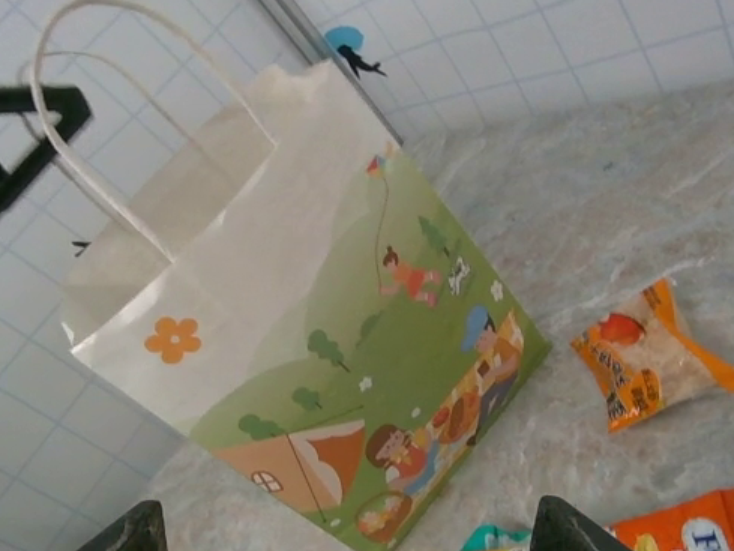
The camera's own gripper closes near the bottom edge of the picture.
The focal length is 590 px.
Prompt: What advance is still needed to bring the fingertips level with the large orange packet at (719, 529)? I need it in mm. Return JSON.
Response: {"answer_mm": 112}

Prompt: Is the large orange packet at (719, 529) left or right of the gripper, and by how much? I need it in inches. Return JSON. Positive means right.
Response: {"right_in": 6.2}

